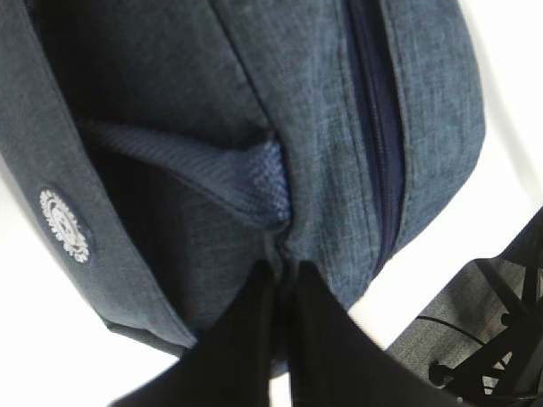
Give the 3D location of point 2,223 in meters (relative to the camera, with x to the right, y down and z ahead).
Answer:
(-0.149, 0.011, 0.248)

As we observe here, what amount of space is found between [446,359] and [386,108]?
1730mm

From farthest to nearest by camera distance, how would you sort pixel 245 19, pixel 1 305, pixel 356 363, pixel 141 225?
pixel 1 305 > pixel 141 225 > pixel 245 19 > pixel 356 363

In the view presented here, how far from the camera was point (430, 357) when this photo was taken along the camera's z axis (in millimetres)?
1593

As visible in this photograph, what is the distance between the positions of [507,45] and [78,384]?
1.719 ft

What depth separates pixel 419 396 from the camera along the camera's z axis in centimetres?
6.1

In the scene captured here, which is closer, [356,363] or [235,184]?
[356,363]

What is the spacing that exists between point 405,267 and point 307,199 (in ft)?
1.062

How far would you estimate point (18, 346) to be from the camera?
0.253 m

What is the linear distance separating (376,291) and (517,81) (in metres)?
0.308

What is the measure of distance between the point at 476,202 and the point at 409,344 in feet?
4.000

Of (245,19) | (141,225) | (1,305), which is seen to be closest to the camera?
(245,19)

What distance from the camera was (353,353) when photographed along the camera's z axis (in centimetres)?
7.5

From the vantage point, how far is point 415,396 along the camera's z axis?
0.061m

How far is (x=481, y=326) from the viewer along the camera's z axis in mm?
1717

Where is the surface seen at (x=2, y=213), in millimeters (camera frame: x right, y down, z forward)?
(-149, 6, 248)

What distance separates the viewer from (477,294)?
170.5 centimetres

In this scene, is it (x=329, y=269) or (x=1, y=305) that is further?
(x=1, y=305)

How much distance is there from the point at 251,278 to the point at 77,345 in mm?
208

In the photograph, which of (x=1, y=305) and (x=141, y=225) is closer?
(x=141, y=225)

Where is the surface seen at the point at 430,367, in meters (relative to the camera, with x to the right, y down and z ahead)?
(0.563, 0.581, 1.590)

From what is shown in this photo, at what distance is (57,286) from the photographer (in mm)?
263

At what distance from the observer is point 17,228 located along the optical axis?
0.252 m
